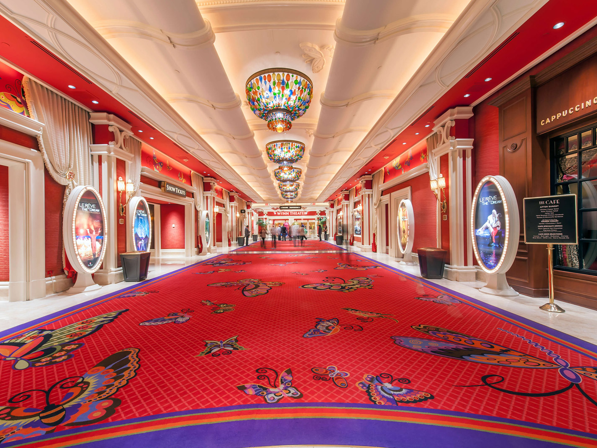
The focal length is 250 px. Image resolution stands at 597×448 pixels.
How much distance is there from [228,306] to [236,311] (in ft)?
0.95

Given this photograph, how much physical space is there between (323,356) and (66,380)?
1875 mm

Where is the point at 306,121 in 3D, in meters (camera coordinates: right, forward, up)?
(0.20, 7.36, 3.01)

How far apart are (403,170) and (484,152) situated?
340 cm

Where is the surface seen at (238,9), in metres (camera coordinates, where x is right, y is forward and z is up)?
(-0.81, 3.27, 2.83)

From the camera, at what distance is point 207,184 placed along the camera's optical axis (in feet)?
37.0

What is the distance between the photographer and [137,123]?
5.29m

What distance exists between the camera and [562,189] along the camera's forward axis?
3.92m

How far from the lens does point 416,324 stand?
280cm

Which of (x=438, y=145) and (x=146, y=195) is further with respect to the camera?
(x=146, y=195)

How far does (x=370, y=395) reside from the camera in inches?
63.1

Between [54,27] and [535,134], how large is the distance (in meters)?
6.61

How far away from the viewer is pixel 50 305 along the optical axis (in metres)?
3.52

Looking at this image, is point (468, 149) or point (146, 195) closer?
point (468, 149)

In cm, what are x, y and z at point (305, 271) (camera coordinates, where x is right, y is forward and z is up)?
(14, 626, -119)

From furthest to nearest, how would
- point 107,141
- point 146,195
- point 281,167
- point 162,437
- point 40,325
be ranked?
point 281,167 > point 146,195 > point 107,141 > point 40,325 > point 162,437

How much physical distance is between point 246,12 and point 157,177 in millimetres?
5398

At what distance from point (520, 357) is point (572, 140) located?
3571 mm

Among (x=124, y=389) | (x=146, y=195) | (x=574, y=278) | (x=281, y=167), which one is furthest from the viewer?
(x=281, y=167)

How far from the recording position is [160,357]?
2037 mm

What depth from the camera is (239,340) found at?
2.37m

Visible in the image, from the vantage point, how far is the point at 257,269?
6672 mm

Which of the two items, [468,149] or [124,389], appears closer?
[124,389]
